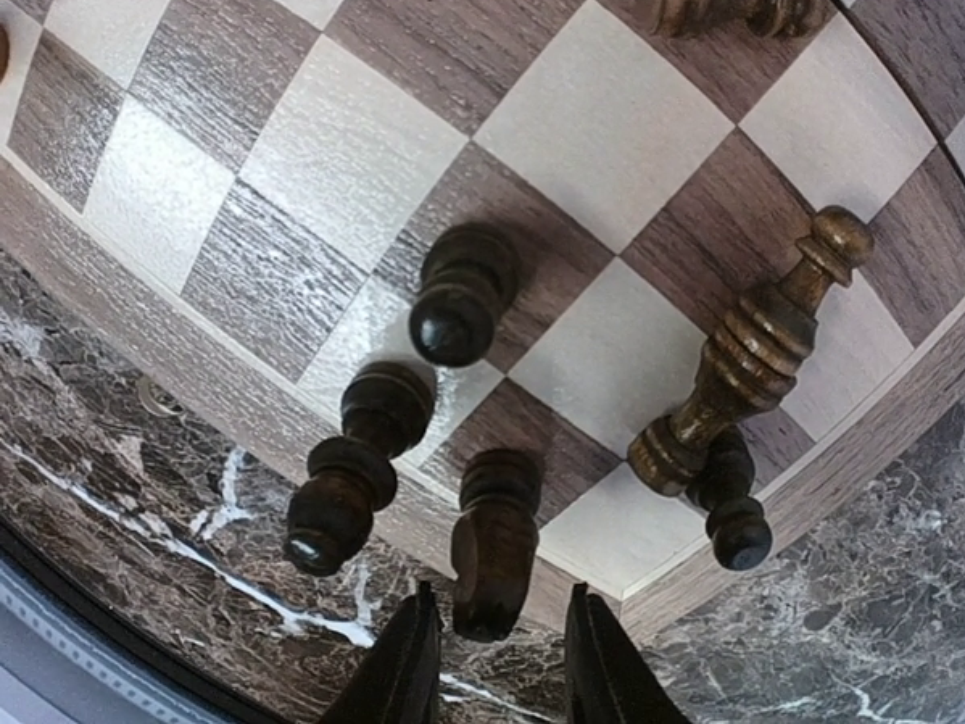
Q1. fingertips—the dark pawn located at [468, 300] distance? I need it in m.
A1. around 0.062 m

